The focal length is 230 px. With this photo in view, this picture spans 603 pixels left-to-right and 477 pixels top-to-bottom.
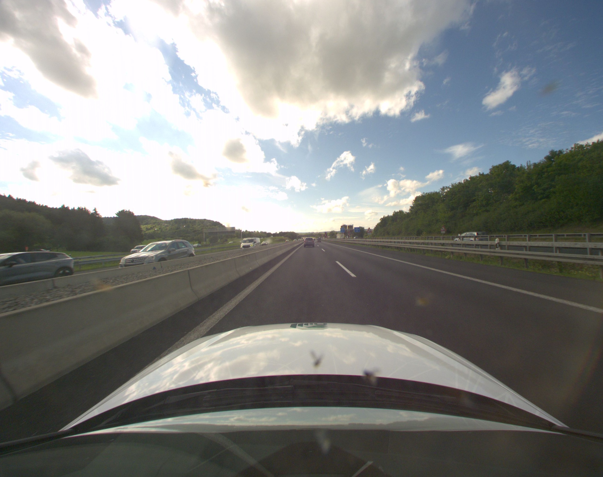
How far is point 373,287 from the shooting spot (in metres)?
6.79

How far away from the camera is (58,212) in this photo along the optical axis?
78807mm

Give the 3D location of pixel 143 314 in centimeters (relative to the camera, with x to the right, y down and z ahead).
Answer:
(-285, 133, 395)

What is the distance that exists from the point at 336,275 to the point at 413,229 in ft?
222

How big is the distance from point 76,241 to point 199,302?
104615 mm

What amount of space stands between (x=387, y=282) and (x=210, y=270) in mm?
5743

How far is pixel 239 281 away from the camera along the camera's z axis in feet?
27.0

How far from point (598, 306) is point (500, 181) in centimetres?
4875

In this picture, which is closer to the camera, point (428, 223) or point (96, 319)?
point (96, 319)

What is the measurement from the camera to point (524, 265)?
11540 mm

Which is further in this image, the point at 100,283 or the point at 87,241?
the point at 87,241

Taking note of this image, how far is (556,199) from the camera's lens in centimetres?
2777

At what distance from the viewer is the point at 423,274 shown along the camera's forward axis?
8.93 meters

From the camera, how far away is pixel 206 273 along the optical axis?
661cm

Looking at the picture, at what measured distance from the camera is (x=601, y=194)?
80.1ft

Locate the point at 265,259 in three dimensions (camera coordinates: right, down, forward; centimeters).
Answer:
(-264, 143, 1468)

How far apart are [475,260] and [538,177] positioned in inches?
1282

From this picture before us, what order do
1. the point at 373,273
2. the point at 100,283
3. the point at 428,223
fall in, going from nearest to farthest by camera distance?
1. the point at 100,283
2. the point at 373,273
3. the point at 428,223

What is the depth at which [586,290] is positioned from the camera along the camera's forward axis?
19.1 feet

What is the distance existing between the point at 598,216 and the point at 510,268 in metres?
28.1

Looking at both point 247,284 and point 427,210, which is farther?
point 427,210

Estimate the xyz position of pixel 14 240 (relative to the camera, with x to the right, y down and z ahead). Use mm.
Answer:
(-87578, 1133, 67869)

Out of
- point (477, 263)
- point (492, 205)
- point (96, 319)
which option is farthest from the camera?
point (492, 205)
